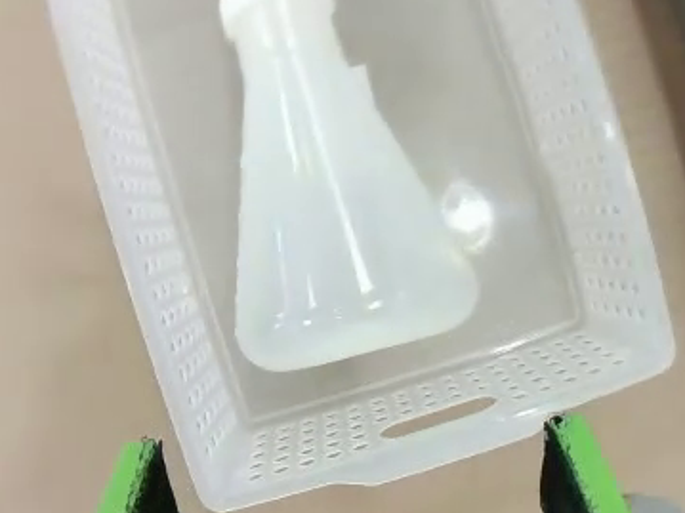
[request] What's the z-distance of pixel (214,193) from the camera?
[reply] 33.4 centimetres
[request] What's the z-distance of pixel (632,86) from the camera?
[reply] 34.1 centimetres
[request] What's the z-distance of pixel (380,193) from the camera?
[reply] 26.3 centimetres
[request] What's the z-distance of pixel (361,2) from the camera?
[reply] 33.2 centimetres
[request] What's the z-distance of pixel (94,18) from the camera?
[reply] 29.5 centimetres
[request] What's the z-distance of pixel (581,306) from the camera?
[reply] 34.4 centimetres
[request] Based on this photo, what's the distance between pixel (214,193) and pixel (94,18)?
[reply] 10.4 centimetres
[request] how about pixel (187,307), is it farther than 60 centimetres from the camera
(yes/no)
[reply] No
